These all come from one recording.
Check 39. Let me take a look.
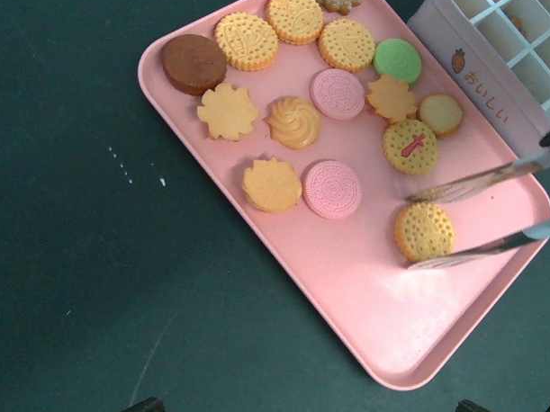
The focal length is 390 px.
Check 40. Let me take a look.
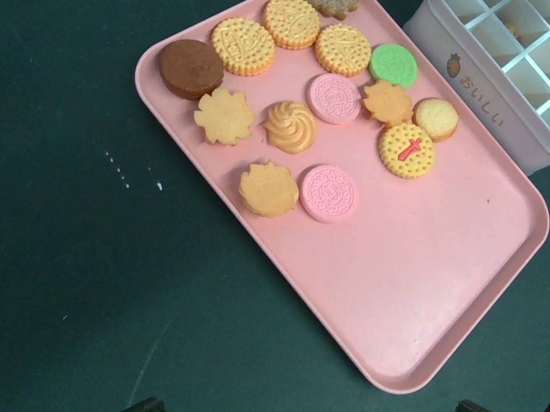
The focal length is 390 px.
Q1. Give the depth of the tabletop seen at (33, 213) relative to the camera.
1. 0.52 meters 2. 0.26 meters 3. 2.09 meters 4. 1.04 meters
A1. 2. 0.26 meters

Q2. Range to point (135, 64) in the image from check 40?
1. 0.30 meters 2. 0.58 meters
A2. 1. 0.30 meters

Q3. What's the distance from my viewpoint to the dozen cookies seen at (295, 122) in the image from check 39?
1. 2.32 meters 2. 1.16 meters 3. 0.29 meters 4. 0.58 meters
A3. 3. 0.29 meters

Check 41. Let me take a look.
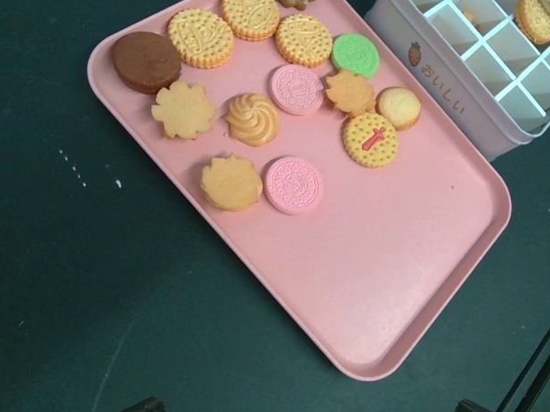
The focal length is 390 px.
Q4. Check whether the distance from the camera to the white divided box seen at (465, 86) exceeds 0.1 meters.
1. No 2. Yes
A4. 2. Yes

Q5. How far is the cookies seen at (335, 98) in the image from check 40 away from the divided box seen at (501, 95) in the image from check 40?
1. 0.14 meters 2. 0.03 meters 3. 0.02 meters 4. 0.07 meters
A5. 1. 0.14 meters

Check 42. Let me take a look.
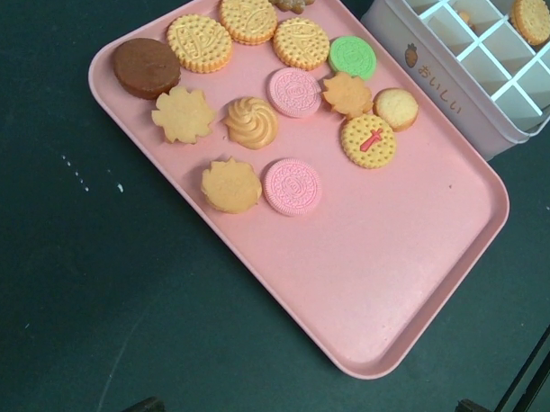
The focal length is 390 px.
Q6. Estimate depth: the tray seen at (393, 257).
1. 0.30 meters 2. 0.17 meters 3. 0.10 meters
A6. 1. 0.30 meters

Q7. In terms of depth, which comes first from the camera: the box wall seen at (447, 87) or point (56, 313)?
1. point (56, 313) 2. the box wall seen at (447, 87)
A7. 1. point (56, 313)

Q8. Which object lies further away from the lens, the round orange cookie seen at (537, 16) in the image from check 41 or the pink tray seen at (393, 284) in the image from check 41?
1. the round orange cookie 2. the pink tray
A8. 1. the round orange cookie

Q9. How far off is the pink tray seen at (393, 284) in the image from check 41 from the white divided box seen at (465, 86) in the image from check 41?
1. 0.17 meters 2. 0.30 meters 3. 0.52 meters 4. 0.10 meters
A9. 1. 0.17 meters

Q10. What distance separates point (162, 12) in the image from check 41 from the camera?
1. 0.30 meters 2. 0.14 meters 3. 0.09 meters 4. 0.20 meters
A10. 1. 0.30 meters

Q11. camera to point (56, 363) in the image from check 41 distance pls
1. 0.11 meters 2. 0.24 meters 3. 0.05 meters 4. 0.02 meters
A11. 2. 0.24 meters

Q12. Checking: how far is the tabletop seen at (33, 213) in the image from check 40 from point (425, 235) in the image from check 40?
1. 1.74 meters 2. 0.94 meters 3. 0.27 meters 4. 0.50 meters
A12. 3. 0.27 meters

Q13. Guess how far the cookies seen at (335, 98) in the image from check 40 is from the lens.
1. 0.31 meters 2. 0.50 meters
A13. 1. 0.31 meters

